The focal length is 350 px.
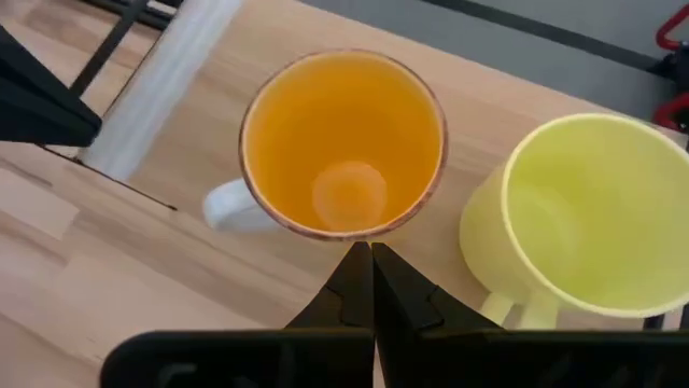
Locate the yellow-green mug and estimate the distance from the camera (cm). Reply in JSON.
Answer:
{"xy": [587, 210], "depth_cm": 19.5}

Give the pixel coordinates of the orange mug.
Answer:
[343, 140]

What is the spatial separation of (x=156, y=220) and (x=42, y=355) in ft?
0.58

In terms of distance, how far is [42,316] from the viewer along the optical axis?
38.0cm

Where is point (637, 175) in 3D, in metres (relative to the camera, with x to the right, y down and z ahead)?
(0.137, -0.010, 0.160)

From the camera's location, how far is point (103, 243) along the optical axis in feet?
1.31

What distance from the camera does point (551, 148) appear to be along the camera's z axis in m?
0.17

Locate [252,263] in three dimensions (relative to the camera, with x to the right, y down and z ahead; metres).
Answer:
(-0.099, 0.074, 0.387)

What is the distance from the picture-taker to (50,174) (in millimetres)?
429

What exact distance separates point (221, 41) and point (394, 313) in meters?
0.29

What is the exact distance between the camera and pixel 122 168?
264 millimetres

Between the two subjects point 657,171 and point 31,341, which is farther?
point 31,341

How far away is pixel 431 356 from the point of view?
0.181 feet

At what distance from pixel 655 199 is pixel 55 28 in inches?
27.22

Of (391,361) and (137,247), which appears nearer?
(391,361)

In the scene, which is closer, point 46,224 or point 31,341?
point 31,341

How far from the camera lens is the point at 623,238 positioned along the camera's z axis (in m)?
0.17

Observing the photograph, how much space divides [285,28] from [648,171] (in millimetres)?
266

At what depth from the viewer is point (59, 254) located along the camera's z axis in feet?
1.31
